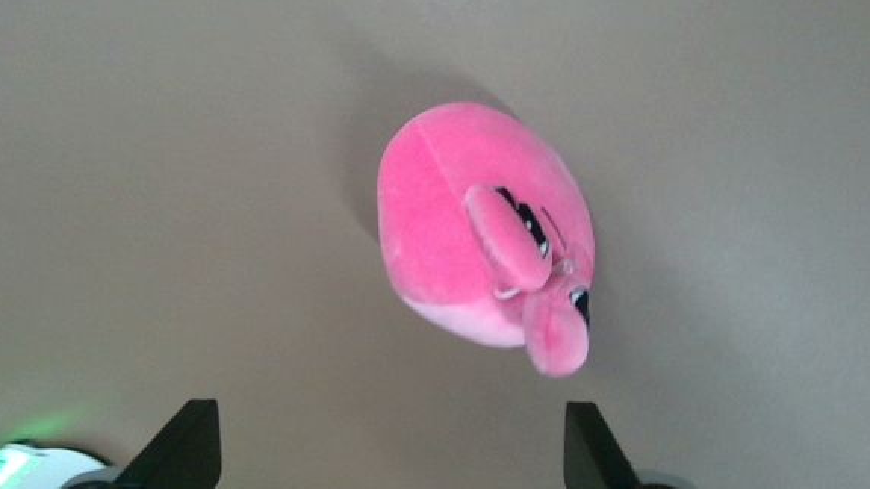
[request] Camera view: the plush left or right of the gripper?
[reply] right
[request] Let me know the depth of the plush. I need it in centimetres.
[reply] 30.6 cm
[request] Find the gripper-frame vertical offset from the pointing axis to the plush. I need it in centimetres.
[reply] up: 4.9 cm
